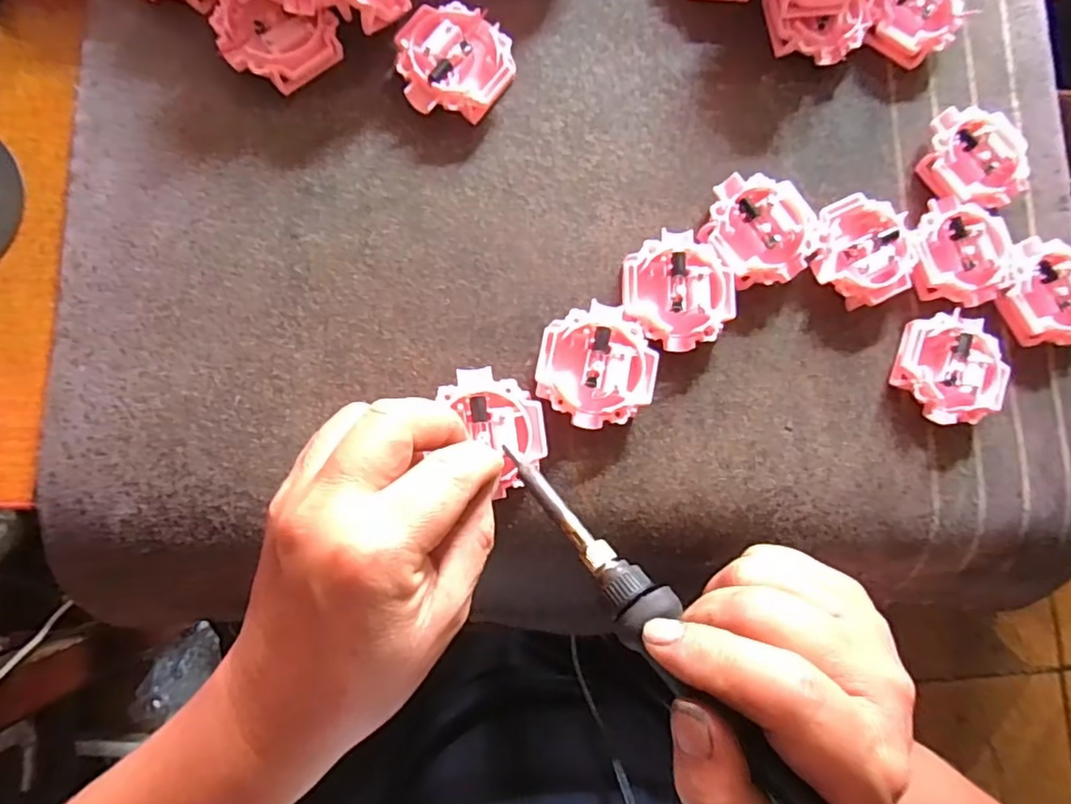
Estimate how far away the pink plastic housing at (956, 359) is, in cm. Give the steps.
Edges: (889, 373), (1010, 372)
True size ≈ 5.9 cm
Apparent size = √((1010 − 889)² + (373 − 372)²) = 121 px
Focal length ≈ 600 px
Distance = focal length × true size / apparent size = 600 × 5.9 / 121 = 29.3 cm
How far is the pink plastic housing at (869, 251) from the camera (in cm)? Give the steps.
Edges: (855, 192), (855, 309)
True size ≈ 5.7 cm
Apparent size = 309 − 192 = 117 px
Distance = focal length × true size / apparent size = 600 × 5.7 / 117 = 29.2 cm
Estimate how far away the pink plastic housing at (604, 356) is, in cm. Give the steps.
Edges: (594, 299), (593, 430)
True size ≈ 5.9 cm
Apparent size = √((594 − 593)² + (430 − 299)²) = 131 px
Distance = focal length × true size / apparent size = 600 × 5.9 / 131 = 27.0 cm
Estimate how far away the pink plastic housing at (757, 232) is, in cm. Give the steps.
Edges: (696, 233), (819, 233)
True size ≈ 5.9 cm
Apparent size = 819 − 696 = 123 px
Distance = focal length × true size / apparent size = 600 × 5.9 / 123 = 28.8 cm
